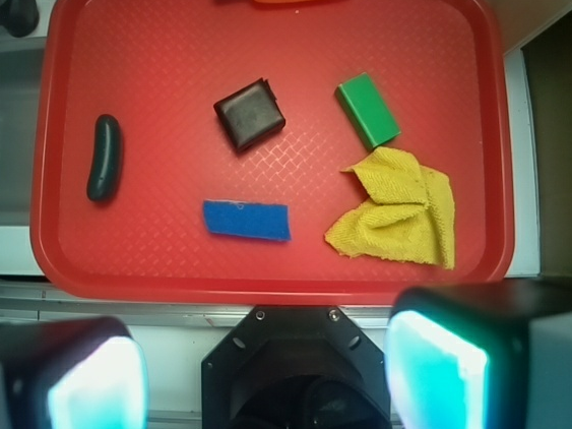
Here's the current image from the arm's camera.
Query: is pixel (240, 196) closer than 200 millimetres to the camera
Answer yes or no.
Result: no
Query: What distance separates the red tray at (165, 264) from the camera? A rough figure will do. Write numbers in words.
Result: two hundred eighty-two millimetres
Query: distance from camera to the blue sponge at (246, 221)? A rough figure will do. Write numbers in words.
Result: two hundred seventy-nine millimetres
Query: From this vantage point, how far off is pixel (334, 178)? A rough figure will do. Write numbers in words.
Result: two hundred ninety-six millimetres
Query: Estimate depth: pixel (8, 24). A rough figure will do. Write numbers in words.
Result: two hundred sixty-eight millimetres
